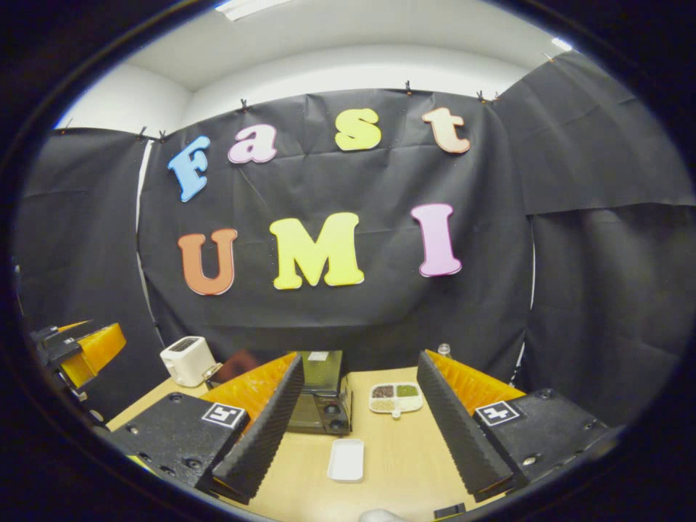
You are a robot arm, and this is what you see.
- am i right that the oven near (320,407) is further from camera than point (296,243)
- no
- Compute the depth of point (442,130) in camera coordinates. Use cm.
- 80.3 centimeters
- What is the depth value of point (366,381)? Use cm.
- 69.8 centimeters
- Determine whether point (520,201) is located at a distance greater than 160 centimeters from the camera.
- no
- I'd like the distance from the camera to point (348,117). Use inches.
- 33.0 inches
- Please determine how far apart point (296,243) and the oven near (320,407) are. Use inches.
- 25.9 inches
